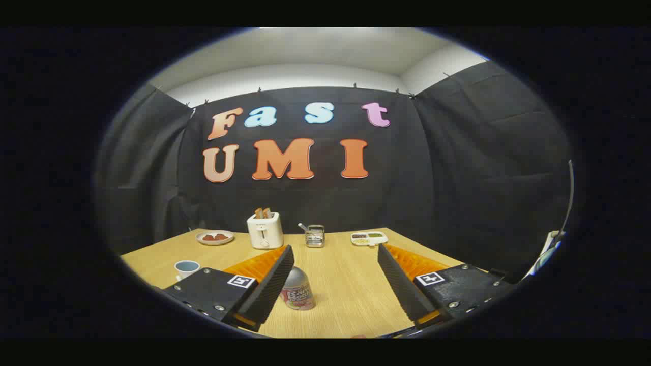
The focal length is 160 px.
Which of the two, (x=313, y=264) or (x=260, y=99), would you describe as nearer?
(x=313, y=264)

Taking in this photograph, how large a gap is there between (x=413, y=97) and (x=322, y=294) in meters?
1.551

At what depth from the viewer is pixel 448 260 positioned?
413 mm

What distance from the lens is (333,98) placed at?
3.174 ft

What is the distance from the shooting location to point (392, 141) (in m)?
0.996

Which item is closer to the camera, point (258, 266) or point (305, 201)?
point (258, 266)

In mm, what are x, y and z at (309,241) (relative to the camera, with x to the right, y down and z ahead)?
(-93, 293, 708)

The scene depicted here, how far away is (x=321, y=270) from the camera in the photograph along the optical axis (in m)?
0.488

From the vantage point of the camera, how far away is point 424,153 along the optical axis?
3.269 feet

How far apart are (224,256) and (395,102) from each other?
1.511 meters

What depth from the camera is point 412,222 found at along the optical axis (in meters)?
0.969

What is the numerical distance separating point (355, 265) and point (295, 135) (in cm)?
85.2

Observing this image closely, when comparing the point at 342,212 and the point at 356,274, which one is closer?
the point at 356,274

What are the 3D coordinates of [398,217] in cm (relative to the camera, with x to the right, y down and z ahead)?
(44.2, 23.7, 98.0)

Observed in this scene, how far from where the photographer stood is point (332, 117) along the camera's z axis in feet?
3.157

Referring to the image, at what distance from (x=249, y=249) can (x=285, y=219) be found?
1.057ft

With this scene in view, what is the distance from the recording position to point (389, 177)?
38.78 inches
